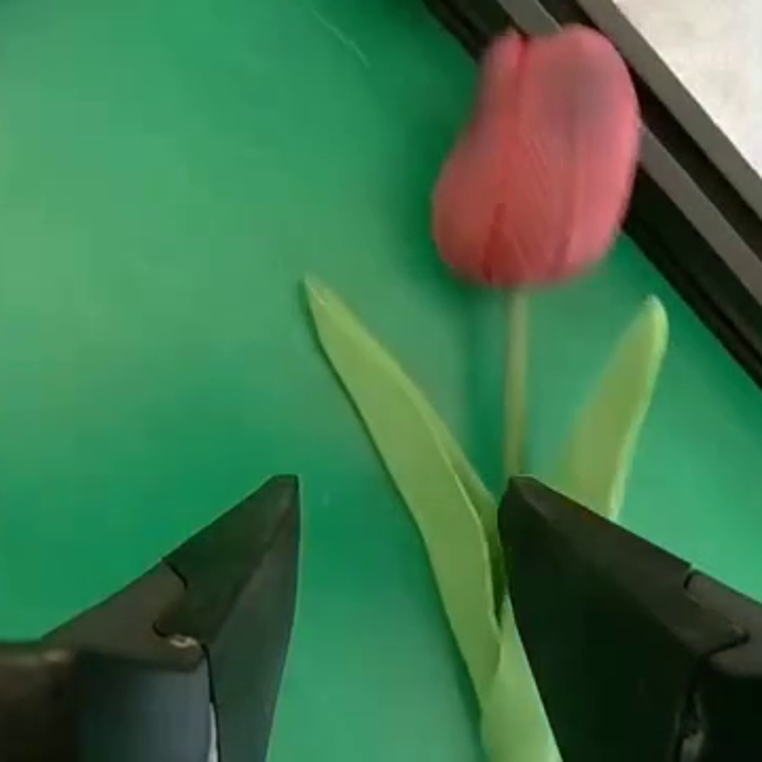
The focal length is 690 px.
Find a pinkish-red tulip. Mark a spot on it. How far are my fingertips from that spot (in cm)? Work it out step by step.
Where the fingertips would meet: pixel (381, 508), depth ≈ 11.0 cm
Pinkish-red tulip: pixel (534, 159), depth ≈ 12.0 cm
Forward = object depth − fingertip depth = 12.0 − 11.0 = 1.0 cm
Right of the fingertips ≈ 2.8 cm
Down from the fingertips ≈ -5.9 cm
Straight-line distance = √(forward² + right² + down²) = √(1.0² + 2.8² + (-5.9)²) = 6.6 cm
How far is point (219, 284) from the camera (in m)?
0.135
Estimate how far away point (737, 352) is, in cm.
15.3
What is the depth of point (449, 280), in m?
0.142
